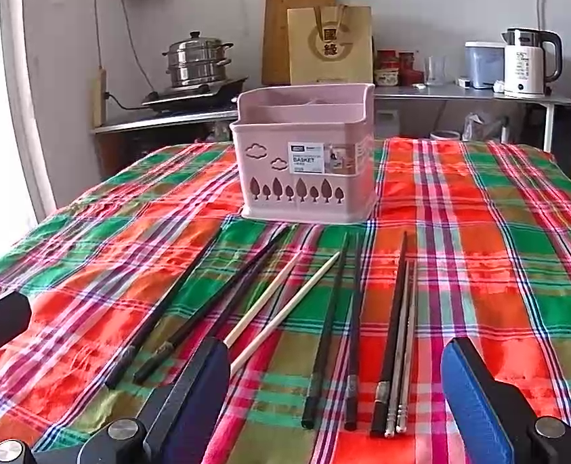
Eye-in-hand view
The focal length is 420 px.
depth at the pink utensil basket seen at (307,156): 428 mm
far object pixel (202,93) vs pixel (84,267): pixel (202,93)
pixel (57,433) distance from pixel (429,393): 229 mm
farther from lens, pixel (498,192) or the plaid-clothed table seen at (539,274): pixel (498,192)
